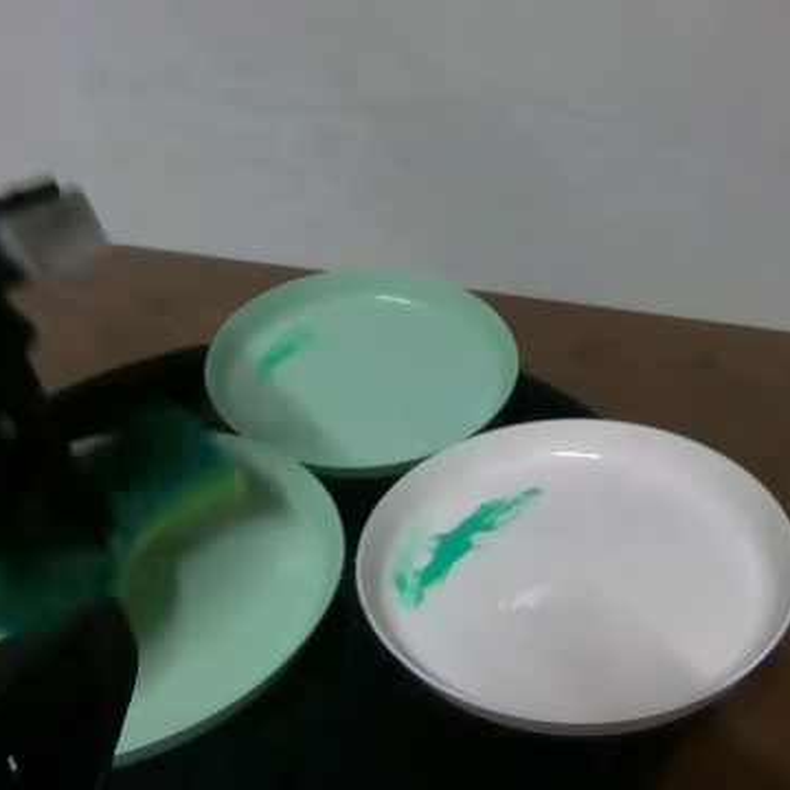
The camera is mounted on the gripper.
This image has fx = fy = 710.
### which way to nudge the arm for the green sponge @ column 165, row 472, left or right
Hmm, left.

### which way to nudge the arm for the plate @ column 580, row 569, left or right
Hmm, right.

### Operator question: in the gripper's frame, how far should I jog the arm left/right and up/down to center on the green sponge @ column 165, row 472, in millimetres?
Shift 132 millimetres to the left and 85 millimetres down.

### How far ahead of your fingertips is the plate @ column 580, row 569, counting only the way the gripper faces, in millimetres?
The plate @ column 580, row 569: 192 millimetres.

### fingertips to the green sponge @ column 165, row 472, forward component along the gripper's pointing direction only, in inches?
7.3 inches along the approach axis.

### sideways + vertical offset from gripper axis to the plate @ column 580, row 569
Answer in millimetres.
Aligning the claw with the plate @ column 580, row 569 in the gripper's own frame takes 47 millimetres to the right and 138 millimetres down.

